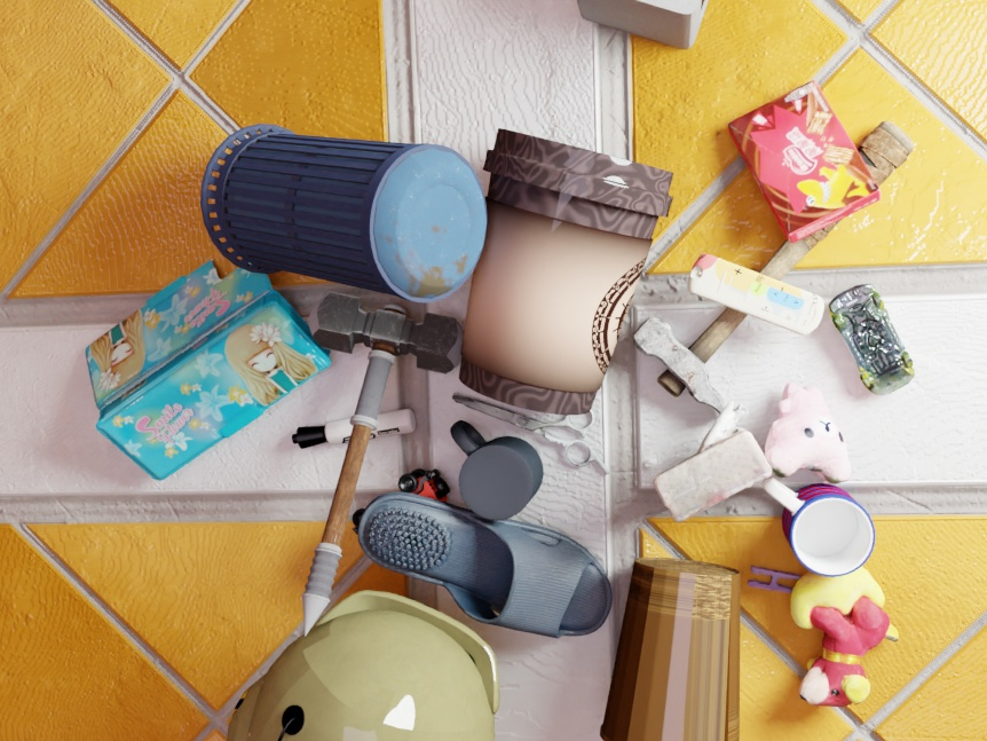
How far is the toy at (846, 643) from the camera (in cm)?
100.1
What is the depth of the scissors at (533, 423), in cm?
104.2
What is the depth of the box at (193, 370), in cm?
104.9
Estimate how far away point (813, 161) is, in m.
0.948
